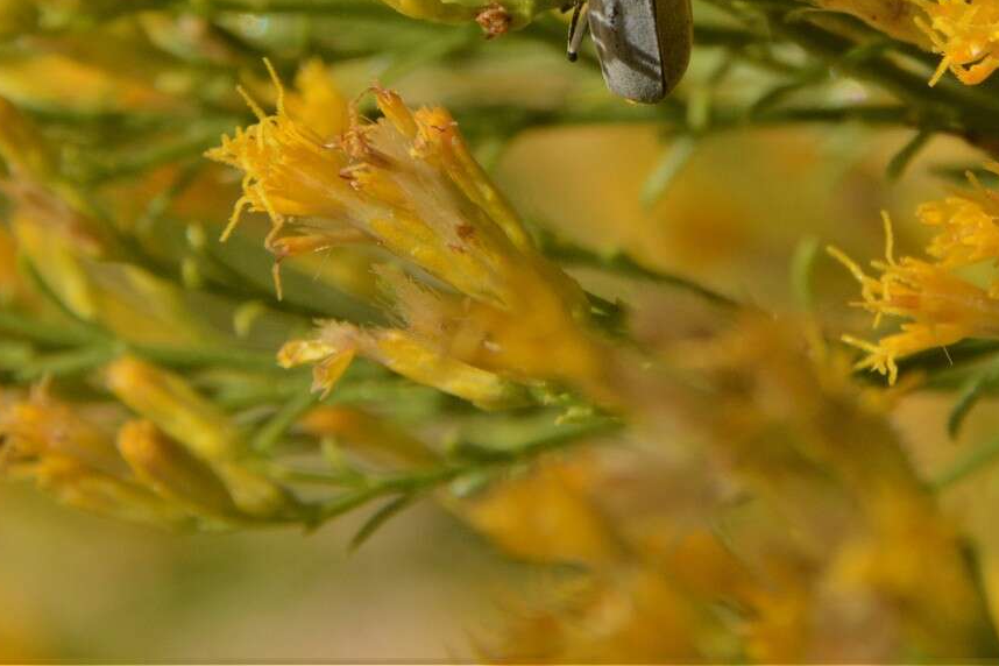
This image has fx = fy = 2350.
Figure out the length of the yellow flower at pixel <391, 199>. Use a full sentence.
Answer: Taking its longest dimension, the yellow flower at pixel <391, 199> measures about 0.014 metres.
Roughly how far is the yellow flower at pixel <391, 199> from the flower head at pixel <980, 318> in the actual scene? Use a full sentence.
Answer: From the yellow flower at pixel <391, 199> to the flower head at pixel <980, 318> it is 0.023 metres.
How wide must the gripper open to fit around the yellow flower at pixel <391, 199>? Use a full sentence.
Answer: The yellow flower at pixel <391, 199> is approximately 0.006 metres in width.
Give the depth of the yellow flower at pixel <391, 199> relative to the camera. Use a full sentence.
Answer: The depth of the yellow flower at pixel <391, 199> is 0.088 metres.
